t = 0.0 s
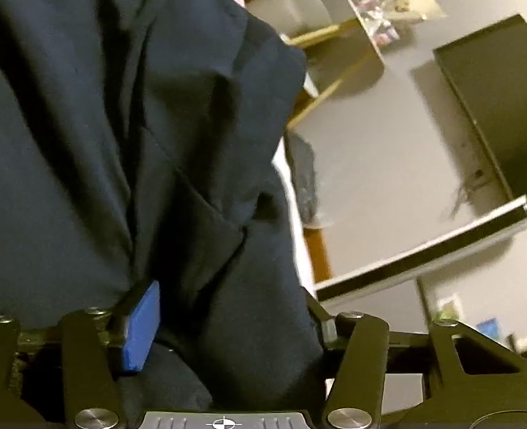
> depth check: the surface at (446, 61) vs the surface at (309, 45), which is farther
The surface at (309, 45) is further.
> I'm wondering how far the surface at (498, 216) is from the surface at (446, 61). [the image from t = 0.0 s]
Approximately 0.96 m.
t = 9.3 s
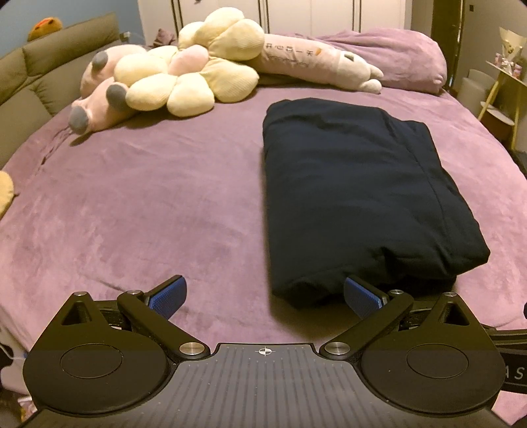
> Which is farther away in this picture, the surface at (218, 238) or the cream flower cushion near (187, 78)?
My answer is the cream flower cushion near (187, 78).
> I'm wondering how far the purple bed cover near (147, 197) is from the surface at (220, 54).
I'd say 0.58 m.
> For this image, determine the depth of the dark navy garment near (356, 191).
Looks like 0.23 m.
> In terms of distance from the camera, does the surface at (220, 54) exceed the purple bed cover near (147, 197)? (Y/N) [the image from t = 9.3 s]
Y
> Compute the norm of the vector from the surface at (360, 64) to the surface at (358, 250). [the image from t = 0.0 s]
Straight line: 1.01 m.
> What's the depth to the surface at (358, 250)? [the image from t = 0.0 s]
That's 1.98 m.
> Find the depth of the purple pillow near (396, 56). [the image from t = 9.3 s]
Around 0.69 m.
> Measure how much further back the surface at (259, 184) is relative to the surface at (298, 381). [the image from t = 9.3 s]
Something like 0.36 m.
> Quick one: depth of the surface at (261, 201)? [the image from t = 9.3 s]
0.38 m from the camera.
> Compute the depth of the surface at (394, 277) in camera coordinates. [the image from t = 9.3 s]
It's roughly 0.19 m from the lens.
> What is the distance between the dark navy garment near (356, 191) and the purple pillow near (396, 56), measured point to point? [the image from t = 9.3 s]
Around 0.86 m, point to point.
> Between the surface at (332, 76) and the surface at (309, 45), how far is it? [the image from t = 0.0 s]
Best guess: 0.23 m.
